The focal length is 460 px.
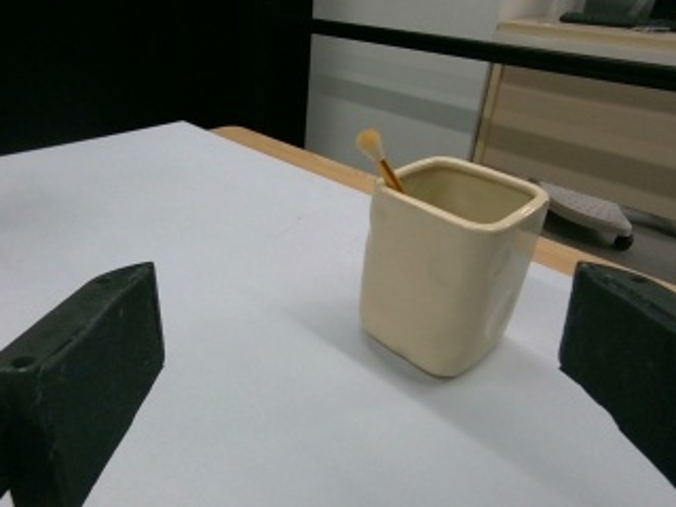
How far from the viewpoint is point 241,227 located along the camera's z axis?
0.427 m

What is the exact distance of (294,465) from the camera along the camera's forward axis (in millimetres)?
221

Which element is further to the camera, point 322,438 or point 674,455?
point 322,438

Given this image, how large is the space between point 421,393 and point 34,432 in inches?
9.20

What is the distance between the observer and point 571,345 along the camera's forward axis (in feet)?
0.308

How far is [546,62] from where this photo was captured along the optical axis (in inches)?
38.93

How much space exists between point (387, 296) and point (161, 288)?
0.172m

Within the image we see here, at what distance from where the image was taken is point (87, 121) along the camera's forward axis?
1.117 metres

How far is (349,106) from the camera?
1.729 m

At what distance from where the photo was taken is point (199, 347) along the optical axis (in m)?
0.286

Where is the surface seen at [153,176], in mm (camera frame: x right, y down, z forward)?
(-210, -87, 513)

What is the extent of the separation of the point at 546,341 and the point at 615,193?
1.184m

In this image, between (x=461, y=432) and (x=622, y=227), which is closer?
(x=461, y=432)

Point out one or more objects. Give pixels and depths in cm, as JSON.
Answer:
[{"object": "small brush", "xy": [377, 157], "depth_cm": 24.5}]

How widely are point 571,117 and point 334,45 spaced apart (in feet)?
2.799

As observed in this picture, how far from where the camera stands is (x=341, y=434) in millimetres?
239

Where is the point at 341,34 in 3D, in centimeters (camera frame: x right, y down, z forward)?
(0.8, -62.0, 129.7)
